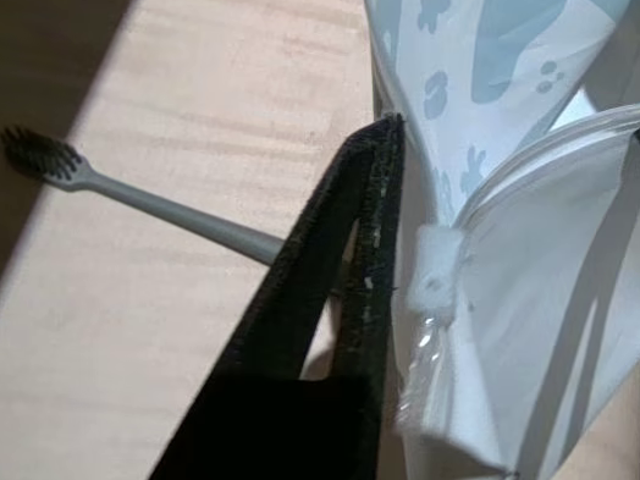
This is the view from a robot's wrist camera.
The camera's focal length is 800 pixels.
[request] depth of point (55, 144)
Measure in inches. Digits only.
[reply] 10.2
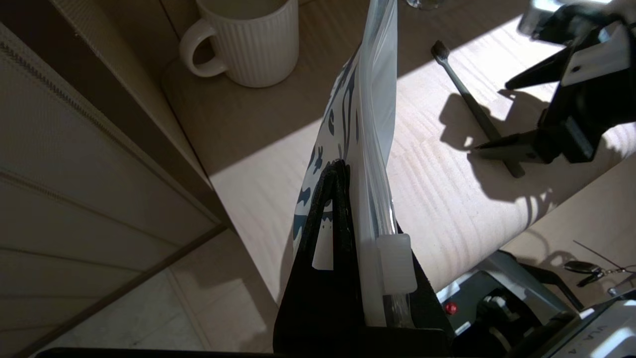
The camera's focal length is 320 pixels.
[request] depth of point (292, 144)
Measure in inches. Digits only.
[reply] 13.3
